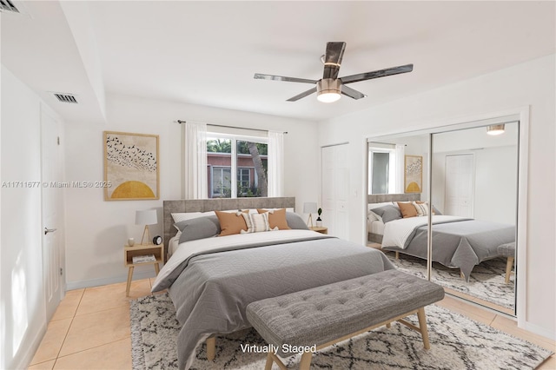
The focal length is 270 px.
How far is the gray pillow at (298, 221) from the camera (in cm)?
404.7
